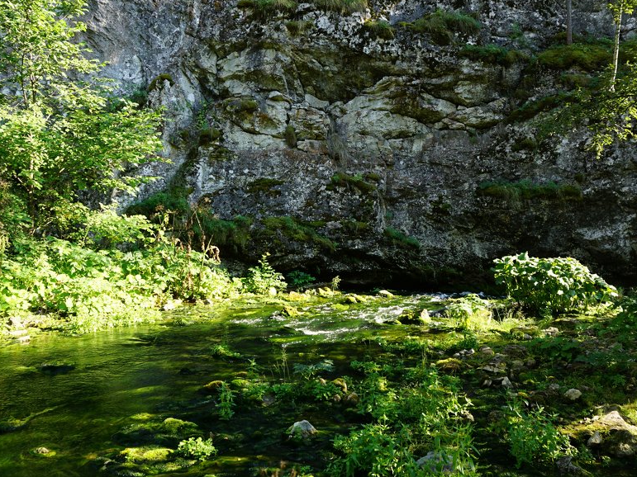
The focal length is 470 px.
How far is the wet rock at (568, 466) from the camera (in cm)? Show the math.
Edges: (557, 469), (583, 469)
Physical size ~ 17.5 cm
Apparent size = 583 - 557 = 26 px
Distance = focal length * physical size / apparent size = 470 * 17.5 / 26 = 316.3 cm
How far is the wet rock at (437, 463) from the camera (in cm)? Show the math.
Edges: (416, 461), (453, 465)
Physical size ~ 23.3 cm
Apparent size = sqrt((453 - 416)**2 + (465 - 461)**2) = 37 px
Distance = focal length * physical size / apparent size = 470 * 23.3 / 37 = 296.0 cm
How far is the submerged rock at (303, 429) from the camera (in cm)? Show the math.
Edges: (286, 433), (316, 430)
Physical size ~ 25.2 cm
Apparent size = sqrt((316 - 286)**2 + (433 - 430)**2) = 30 px
Distance = focal length * physical size / apparent size = 470 * 25.2 / 30 = 394.8 cm
